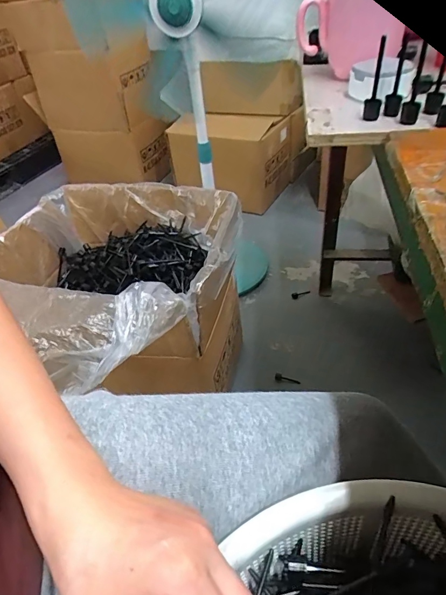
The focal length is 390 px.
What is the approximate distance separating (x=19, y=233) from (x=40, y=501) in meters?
0.74

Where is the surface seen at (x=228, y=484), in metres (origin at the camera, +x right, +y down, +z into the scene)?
(0.004, 0.135, 0.282)

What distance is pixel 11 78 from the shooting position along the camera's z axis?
2.01 meters

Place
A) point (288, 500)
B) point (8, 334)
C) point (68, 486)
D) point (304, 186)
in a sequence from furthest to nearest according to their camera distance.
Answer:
point (304, 186) > point (288, 500) > point (8, 334) > point (68, 486)

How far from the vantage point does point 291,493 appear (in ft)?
0.97

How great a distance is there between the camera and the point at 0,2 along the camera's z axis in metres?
1.73

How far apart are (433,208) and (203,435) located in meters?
0.22

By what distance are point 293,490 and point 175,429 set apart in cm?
10.1

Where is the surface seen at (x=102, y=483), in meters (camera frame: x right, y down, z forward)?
(-0.067, 0.104, 0.218)

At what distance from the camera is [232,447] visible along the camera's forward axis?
298 millimetres

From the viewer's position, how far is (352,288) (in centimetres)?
124.0

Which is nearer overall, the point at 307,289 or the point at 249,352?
the point at 249,352

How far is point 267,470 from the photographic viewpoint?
296 mm

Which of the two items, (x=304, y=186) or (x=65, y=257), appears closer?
(x=65, y=257)

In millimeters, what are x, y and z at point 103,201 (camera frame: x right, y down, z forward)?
(-279, -223, 912)

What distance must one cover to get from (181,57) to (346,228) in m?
0.84

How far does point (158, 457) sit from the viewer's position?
0.28 meters

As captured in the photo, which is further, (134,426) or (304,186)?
(304,186)

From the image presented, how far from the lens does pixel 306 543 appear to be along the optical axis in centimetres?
29.1

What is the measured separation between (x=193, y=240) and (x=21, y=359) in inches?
24.66

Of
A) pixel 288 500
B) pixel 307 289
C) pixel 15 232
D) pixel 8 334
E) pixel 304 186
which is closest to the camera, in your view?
pixel 8 334

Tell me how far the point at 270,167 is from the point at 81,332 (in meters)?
1.10

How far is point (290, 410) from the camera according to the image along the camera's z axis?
0.34 m
